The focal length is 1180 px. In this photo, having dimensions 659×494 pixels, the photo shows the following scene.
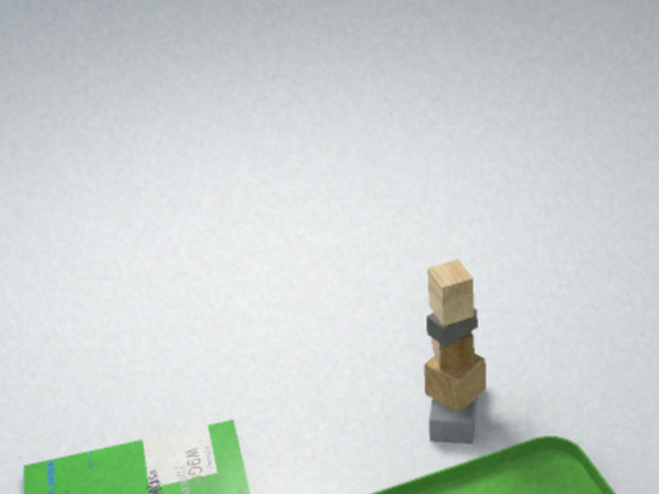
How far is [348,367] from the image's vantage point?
113.2cm

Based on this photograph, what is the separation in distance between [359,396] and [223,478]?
0.513ft

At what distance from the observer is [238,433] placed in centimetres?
107.2

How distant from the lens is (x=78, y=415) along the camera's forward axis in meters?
1.110

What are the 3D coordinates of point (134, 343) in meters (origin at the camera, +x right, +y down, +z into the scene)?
(-0.194, 0.096, 1.190)

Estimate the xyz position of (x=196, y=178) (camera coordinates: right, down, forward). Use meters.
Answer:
(-0.160, -0.082, 1.433)

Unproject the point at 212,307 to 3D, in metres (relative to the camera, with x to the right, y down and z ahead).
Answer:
(-0.120, 0.063, 1.226)

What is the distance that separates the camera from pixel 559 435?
1034mm

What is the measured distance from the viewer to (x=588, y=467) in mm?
985

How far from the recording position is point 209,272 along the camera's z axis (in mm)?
1277

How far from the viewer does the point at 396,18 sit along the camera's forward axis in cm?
175.2

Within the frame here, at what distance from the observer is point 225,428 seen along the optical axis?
3.488ft

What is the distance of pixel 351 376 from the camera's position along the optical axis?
112.0 centimetres
